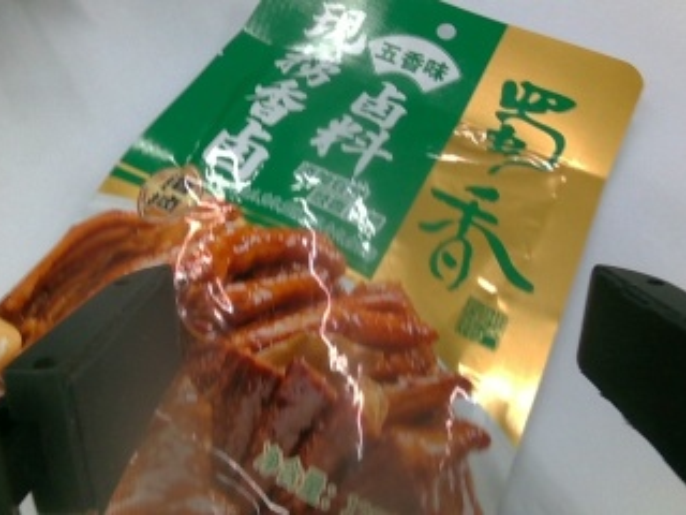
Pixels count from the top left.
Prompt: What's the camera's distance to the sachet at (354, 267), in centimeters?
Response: The depth is 15.0 cm.

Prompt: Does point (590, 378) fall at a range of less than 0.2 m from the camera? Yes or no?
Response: Yes

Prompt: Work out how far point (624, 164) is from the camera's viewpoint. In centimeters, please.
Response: Roughly 18.4 cm from the viewpoint.

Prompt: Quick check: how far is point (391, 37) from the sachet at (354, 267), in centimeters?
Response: Close to 10.9 cm.

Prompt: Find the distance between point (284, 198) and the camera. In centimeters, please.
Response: Estimated at 16.0 cm.

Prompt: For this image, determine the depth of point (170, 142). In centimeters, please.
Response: I'd say 17.2 cm.

